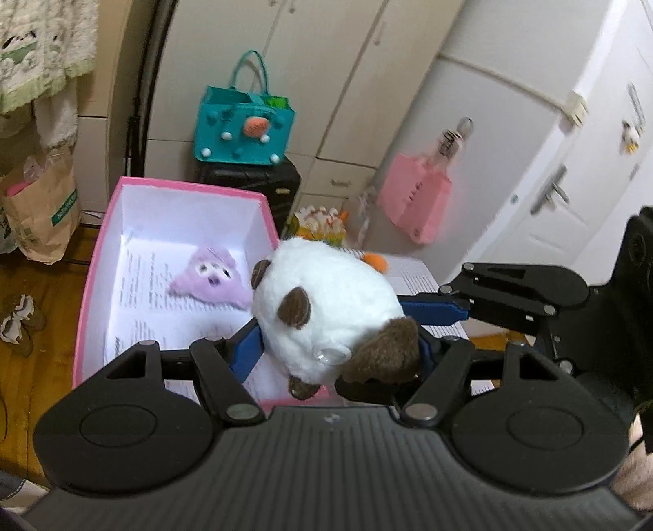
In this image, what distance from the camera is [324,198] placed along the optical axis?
1.456 metres

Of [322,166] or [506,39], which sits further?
[322,166]

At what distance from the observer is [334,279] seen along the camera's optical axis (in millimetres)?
130

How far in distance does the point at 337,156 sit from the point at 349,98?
0.276 meters

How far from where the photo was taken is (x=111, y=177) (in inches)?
40.01

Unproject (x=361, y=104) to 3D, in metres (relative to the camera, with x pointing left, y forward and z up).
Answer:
(-0.130, 1.147, 0.607)

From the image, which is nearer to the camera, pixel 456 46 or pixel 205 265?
pixel 205 265

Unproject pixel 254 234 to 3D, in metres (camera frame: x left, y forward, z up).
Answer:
(0.106, 0.422, 0.025)

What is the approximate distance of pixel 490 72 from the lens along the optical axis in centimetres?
88.4

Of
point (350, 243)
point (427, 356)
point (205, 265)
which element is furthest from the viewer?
point (350, 243)

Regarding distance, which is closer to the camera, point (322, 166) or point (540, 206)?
point (540, 206)

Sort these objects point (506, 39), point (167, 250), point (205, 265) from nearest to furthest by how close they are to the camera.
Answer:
point (205, 265) → point (167, 250) → point (506, 39)

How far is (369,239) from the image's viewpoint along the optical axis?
1.477m

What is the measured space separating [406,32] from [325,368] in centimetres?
128.0

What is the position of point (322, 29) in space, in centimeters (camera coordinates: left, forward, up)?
(2.4, 85.3, 77.4)

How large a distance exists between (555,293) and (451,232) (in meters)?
0.972

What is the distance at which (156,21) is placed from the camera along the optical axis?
2.453 ft

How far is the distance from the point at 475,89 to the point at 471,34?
11.53 inches

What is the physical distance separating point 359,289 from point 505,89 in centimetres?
110.4

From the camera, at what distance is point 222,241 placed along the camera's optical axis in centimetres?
44.3

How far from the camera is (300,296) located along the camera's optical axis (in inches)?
4.84

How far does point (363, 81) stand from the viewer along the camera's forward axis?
1.070m

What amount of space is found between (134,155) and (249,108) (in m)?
0.568
